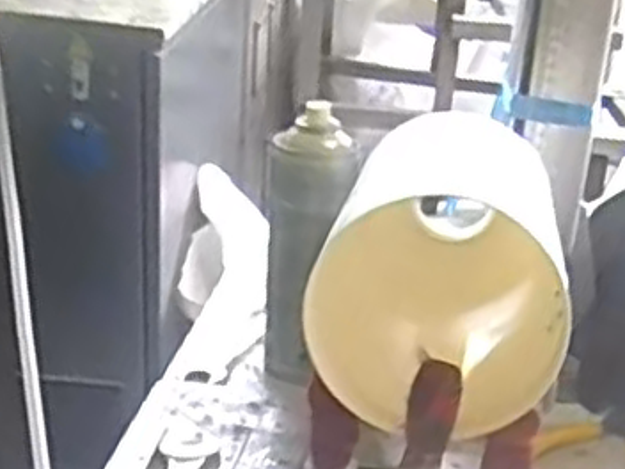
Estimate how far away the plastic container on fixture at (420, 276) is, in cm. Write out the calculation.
Endpoints: (457, 111), (457, 441)
Physical size ≈ 20.1 cm
Apparent size = 441 - 111 = 330 px
Focal length ≈ 1080 px
Distance = focal length * physical size / apparent size = 1080 * 20.1 / 330 = 65.8 cm
